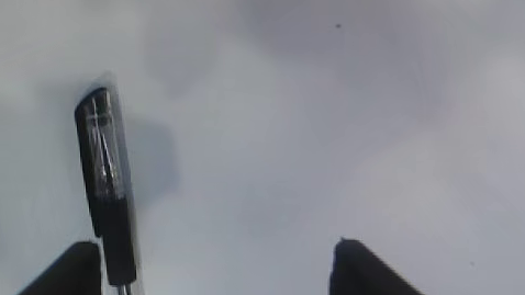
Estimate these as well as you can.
Question: How much should the end effector move right or left, up or down, and forward or back to get to the pen?
Answer: Move the gripper 1.5 inches left, 0.0 inches up and 2.7 inches forward.

